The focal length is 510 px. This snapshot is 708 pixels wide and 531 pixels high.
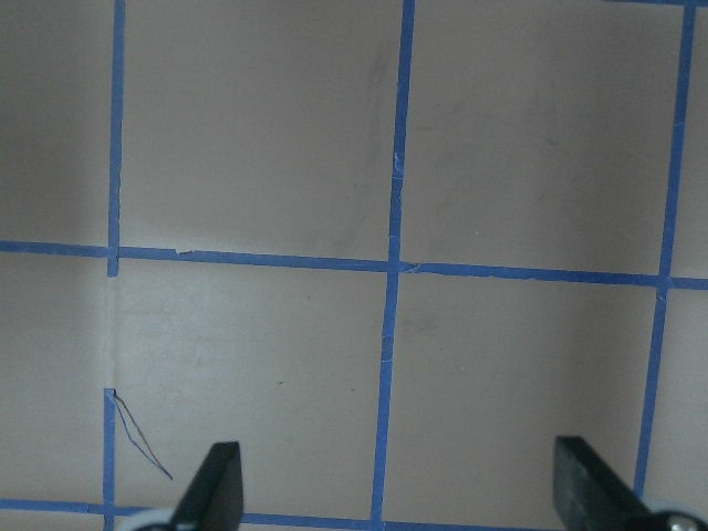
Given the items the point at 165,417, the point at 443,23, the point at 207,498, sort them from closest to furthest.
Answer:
the point at 207,498 < the point at 443,23 < the point at 165,417

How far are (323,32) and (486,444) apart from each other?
38.8cm

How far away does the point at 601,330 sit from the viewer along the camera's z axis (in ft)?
1.497

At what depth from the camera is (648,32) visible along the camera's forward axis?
43.3 centimetres

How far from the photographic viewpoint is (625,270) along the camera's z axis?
1.481 ft

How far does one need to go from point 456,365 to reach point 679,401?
0.673 feet

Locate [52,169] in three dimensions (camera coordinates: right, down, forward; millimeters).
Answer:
(-263, -83, 445)

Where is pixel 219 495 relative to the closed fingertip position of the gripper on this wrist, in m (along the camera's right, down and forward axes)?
(-0.044, -0.003, -0.038)

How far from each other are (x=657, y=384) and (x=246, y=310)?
14.73 inches

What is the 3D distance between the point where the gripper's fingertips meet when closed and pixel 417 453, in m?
0.330

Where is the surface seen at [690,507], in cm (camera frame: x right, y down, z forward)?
(30.9, 22.4, 47.2)

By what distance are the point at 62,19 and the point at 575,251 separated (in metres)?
0.483

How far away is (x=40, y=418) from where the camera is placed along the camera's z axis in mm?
465

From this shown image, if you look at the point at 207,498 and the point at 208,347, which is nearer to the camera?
the point at 207,498

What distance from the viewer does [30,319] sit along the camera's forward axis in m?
0.457

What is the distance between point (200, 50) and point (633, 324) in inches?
17.51

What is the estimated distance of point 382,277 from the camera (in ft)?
1.485

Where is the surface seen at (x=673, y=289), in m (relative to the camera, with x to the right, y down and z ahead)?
(0.280, 0.021, 0.453)

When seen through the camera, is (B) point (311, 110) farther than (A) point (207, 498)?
Yes

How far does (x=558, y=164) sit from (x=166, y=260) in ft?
1.149

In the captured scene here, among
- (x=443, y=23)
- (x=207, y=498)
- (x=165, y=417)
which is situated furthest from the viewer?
(x=165, y=417)

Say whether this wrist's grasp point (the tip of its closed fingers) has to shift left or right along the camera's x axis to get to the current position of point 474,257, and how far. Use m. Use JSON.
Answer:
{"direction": "right", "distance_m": 0.091}

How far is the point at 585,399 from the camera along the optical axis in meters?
0.462

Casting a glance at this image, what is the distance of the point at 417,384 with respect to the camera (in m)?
0.461

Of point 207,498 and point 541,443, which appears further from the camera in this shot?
point 541,443

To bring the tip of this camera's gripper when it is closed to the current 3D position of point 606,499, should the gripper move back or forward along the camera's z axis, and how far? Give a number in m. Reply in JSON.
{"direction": "back", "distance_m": 0.046}

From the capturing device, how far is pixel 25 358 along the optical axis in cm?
46.0
